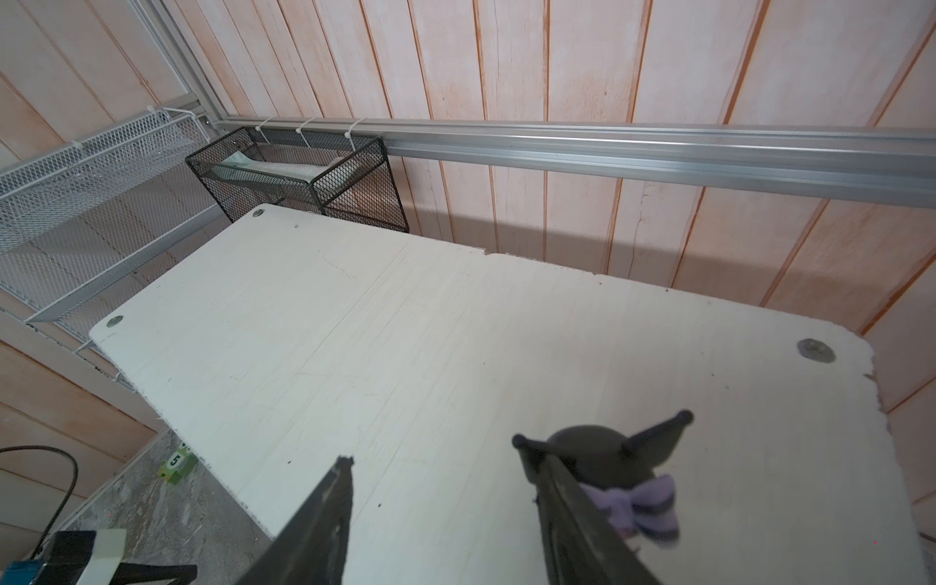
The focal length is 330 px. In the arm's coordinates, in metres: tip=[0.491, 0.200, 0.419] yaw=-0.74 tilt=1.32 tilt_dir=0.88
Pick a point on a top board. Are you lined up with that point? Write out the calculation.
Top board: at (326, 338)
Going straight down, the gripper lands at: (480, 534)
Gap right in the image ≈ -0.098 m
Gap up in the image ≈ 0.109 m
Image right, in the arm's axes = (cos(yaw), sin(yaw)) = (cos(-0.74), sin(-0.74)) = (0.738, -0.674)
Image up, in the arm's axes = (-sin(yaw), cos(yaw)) = (0.674, 0.738)
Move = gap right × image right + gap up × image up = -0.098 × (0.738, -0.674) + 0.109 × (0.674, 0.738) = (0.001, 0.146) m
Goal = tip + move = (0.491, 0.200) + (0.001, 0.146) = (0.492, 0.346) m
Length of the move = √(0.001² + 0.146²) = 0.146 m
Lined up (within 0.02 m)? 0.146 ≥ 0.02, so no
